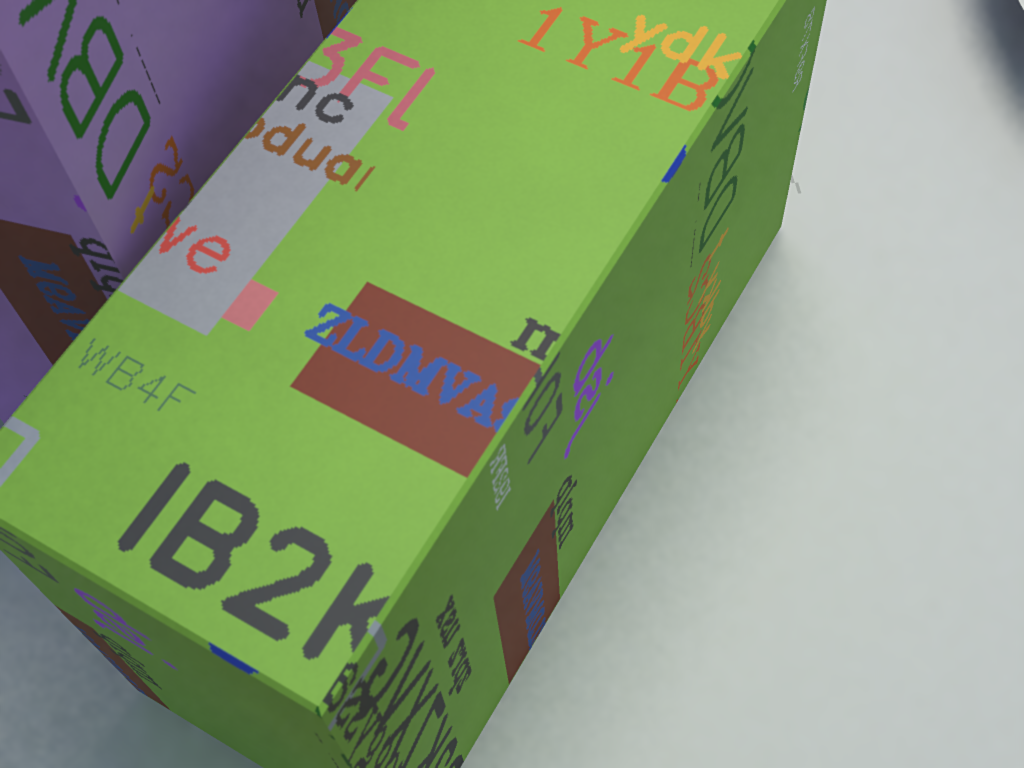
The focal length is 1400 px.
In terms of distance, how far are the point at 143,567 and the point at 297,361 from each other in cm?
3.5

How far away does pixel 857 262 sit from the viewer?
30.6 cm

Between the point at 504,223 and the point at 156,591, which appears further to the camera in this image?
the point at 504,223

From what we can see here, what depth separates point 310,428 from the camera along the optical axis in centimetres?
18.9

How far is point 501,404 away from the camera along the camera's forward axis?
0.19m

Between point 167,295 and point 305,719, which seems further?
point 167,295

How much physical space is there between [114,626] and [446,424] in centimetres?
6.1

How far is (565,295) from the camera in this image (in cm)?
19.7

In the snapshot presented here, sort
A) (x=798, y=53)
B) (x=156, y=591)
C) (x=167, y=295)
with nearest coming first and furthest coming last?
(x=156, y=591)
(x=167, y=295)
(x=798, y=53)

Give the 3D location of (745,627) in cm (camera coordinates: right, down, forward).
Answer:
(4.5, 4.7, 26.8)

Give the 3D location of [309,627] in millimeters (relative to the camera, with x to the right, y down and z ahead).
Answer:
(-25, 31, 175)

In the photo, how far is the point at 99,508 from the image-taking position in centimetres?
18.5

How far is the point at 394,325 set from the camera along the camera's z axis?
196mm

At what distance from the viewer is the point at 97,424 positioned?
191 millimetres

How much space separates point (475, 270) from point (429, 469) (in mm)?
32

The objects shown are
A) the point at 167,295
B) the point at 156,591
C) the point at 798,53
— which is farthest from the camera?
the point at 798,53

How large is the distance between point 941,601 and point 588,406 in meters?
0.09

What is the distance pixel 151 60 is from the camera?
0.660 ft

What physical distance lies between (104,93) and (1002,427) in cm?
18.9

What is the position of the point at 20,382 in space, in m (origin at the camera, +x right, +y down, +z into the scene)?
(-0.090, 0.000, 0.256)

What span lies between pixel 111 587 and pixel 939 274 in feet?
0.65

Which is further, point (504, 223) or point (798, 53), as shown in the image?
point (798, 53)

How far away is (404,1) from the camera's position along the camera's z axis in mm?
226
